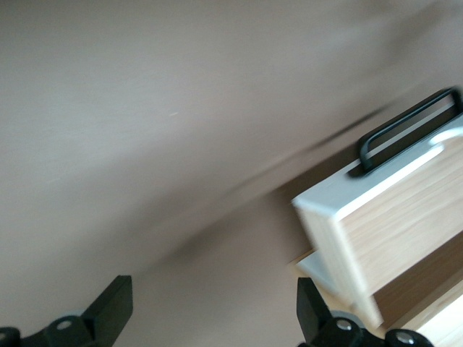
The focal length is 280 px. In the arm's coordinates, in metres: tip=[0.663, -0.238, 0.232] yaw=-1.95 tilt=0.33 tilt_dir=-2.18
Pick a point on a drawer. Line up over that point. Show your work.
Drawer: at (405, 217)
Spot straight below the gripper: (170, 195)
Offset right in the picture: about 0.291 m
Offset up in the picture: about -0.031 m
Picture right, in the arm's axes = (cos(yaw), sin(yaw)) = (cos(-1.95), sin(-1.95)) = (-0.370, -0.929)
Picture up, in the arm's axes = (-sin(yaw), cos(yaw)) = (0.929, -0.370)
Move = offset right * picture right + offset up * picture up = 0.291 * (-0.370, -0.929) + (-0.031) * (0.929, -0.370) = (-0.136, -0.259) m
Target = tip + move = (0.663, -0.238) + (-0.136, -0.259) = (0.527, -0.497) m
Distance to move = sqrt((-0.136)^2 + (-0.259)^2) = 0.293 m
Lined up before the move (within 0.02 m)? 0.293 >= 0.02, so no
